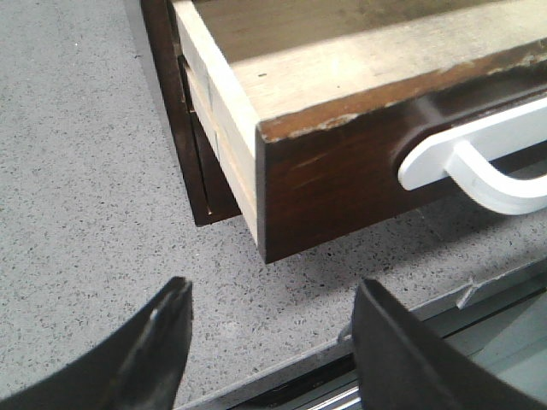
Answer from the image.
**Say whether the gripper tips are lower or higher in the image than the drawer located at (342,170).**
Lower.

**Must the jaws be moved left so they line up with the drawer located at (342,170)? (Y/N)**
N.

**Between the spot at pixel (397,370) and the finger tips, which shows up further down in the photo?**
The spot at pixel (397,370).

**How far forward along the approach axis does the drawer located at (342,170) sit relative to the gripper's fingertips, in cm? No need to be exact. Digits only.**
5

